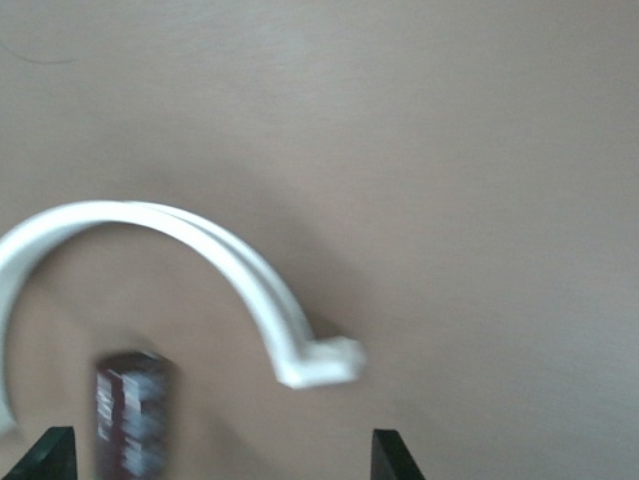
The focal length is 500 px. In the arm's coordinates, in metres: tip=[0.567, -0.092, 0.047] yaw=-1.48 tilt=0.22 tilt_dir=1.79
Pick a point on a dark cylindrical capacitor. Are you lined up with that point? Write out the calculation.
Dark cylindrical capacitor: at (133, 428)
Where the gripper would land: (258, 396)
Gap right in the picture ≈ -0.049 m
Gap up in the picture ≈ -0.010 m
Picture right, in the arm's axes = (cos(yaw), sin(yaw)) = (cos(-1.48), sin(-1.48)) = (0.091, -0.996)
Picture up, in the arm's axes = (-sin(yaw), cos(yaw)) = (0.996, 0.091)
Move = gap right × picture right + gap up × picture up = -0.049 × (0.091, -0.996) + (-0.010) × (0.996, 0.091) = (-0.014, 0.048) m
Target = tip + move = (0.567, -0.092) + (-0.014, 0.048) = (0.553, -0.044) m
Length of the move = √((-0.014)² + 0.048²) = 0.050 m
Lined up (within 0.02 m)? 0.050 ≥ 0.02, so no
